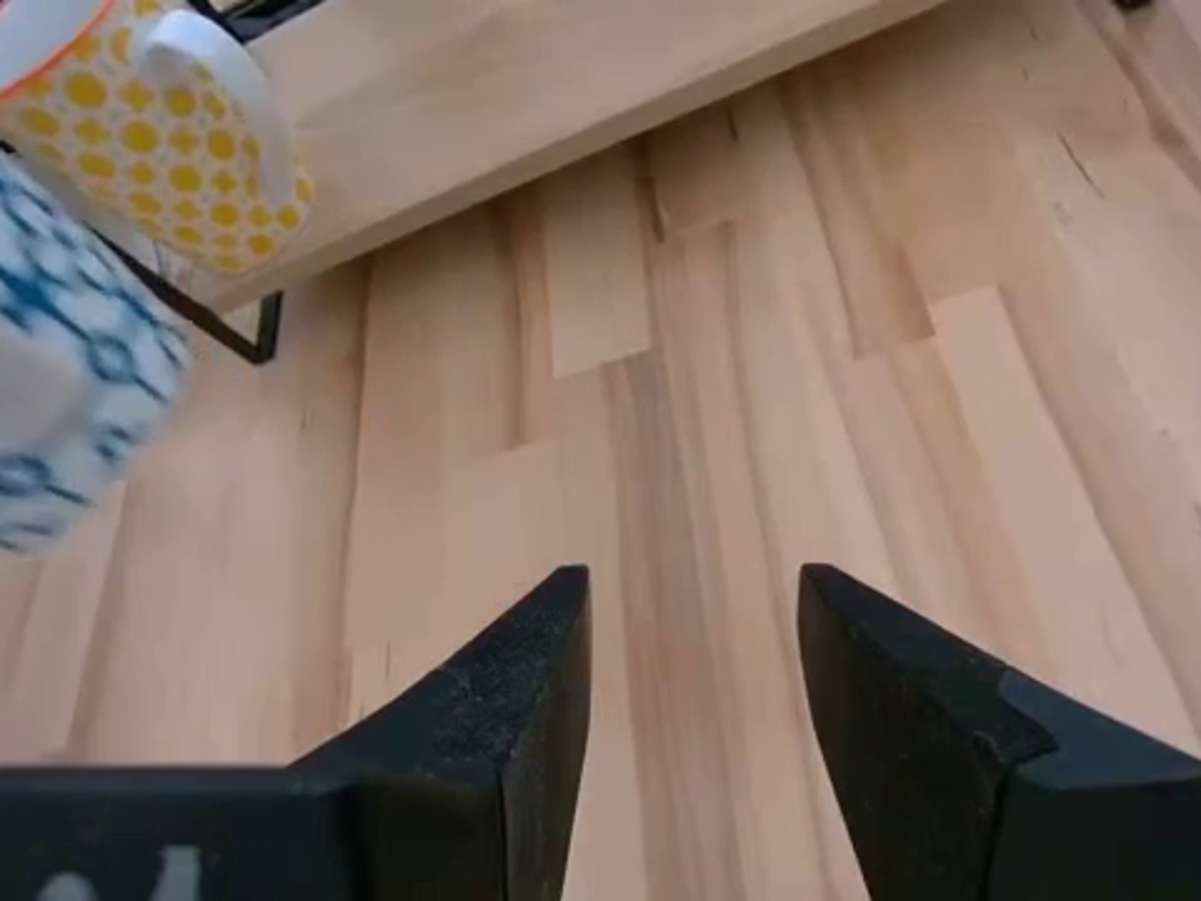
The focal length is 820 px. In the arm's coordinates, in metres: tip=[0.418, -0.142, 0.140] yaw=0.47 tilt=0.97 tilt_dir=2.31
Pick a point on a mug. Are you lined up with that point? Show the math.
Mug: at (113, 83)
Spot straight below the gripper: (850, 774)
Offset right in the image ≈ -0.192 m
Offset up in the image ≈ 0.205 m
Image right, in the arm's axes = (cos(yaw), sin(yaw)) = (cos(0.47), sin(0.47)) = (0.892, 0.453)
Image up, in the arm's axes = (-sin(yaw), cos(yaw)) = (-0.453, 0.892)
Move = offset right * image right + offset up * image up = -0.192 * (0.892, 0.453) + 0.205 * (-0.453, 0.892) = (-0.264, 0.096) m
Target = tip + move = (0.418, -0.142) + (-0.264, 0.096) = (0.154, -0.046) m
Length of the move = sqrt((-0.264)^2 + 0.096^2) = 0.281 m
Lined up (within 0.02 m)? 0.281 >= 0.02, so no
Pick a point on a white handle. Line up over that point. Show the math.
White handle: at (158, 46)
Spot straight below the gripper: (850, 774)
Offset right in the image ≈ -0.174 m
Offset up in the image ≈ 0.214 m
Image right, in the arm's axes = (cos(yaw), sin(yaw)) = (cos(0.47), sin(0.47)) = (0.892, 0.453)
Image up, in the arm's axes = (-sin(yaw), cos(yaw)) = (-0.453, 0.892)
Move = offset right * image right + offset up * image up = -0.174 * (0.892, 0.453) + 0.214 * (-0.453, 0.892) = (-0.252, 0.112) m
Target = tip + move = (0.418, -0.142) + (-0.252, 0.112) = (0.166, -0.030) m
Length of the move = sqrt((-0.252)^2 + 0.112^2) = 0.276 m
Already lined up (within 0.02 m)? 0.276 >= 0.02, so no
